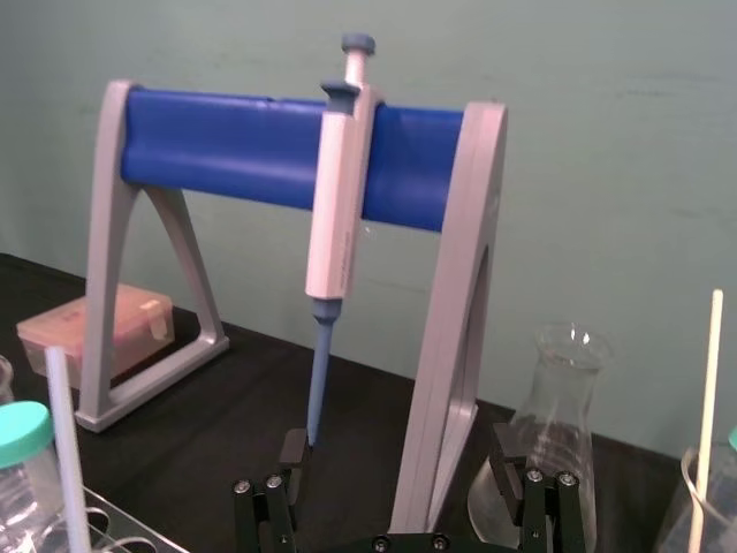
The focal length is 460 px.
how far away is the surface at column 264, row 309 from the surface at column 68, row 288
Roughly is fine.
35 cm
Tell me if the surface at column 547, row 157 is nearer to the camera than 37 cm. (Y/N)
N
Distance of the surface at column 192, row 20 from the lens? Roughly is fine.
74 cm
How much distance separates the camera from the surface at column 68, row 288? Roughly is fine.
63 cm
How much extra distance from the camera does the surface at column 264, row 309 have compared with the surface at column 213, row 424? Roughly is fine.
51 cm
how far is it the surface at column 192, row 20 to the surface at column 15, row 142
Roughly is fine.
68 cm
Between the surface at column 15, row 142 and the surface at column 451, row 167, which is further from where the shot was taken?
the surface at column 15, row 142
